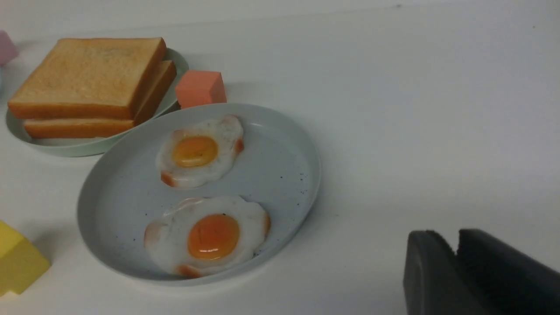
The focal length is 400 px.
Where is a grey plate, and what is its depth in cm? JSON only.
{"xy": [288, 174], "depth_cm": 32.7}
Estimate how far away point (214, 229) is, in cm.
27.9
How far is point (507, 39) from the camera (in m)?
0.463
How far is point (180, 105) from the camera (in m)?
0.388
